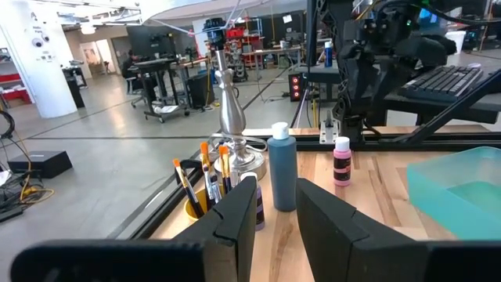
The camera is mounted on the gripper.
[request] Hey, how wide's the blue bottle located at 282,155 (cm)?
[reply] About 4.8 cm.
